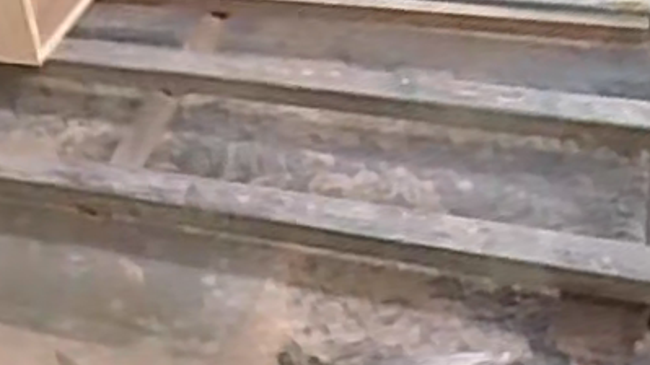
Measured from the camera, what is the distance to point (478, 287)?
3.845 ft

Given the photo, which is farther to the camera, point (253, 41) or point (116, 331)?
point (253, 41)

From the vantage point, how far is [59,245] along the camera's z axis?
4.072 ft

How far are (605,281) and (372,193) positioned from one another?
0.363 metres

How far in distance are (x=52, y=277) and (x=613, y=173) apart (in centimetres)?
67.4

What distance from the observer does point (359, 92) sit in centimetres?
125.3

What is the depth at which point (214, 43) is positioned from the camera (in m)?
1.420

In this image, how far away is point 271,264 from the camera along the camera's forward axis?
1.229 meters

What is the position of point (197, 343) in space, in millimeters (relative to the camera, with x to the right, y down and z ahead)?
(-133, 168, 1112)

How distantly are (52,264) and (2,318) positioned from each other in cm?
9.4

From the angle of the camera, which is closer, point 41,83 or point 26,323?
point 26,323

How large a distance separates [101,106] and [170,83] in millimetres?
158

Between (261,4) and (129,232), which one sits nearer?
(129,232)

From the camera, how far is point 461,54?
1520mm

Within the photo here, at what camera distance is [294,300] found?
1162 mm

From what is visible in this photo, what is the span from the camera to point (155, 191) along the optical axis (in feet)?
3.546

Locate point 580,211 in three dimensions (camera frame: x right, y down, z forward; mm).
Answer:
(293, 33, 1270)

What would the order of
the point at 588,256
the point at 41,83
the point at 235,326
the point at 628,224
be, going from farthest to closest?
the point at 41,83, the point at 628,224, the point at 235,326, the point at 588,256

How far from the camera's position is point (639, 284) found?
986 mm

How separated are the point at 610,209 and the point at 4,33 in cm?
74.3

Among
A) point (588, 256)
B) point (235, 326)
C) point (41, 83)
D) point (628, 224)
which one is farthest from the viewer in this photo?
point (41, 83)

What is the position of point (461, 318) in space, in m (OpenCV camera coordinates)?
(0.144, 0.145, 1.158)

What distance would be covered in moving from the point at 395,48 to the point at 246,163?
32.6cm
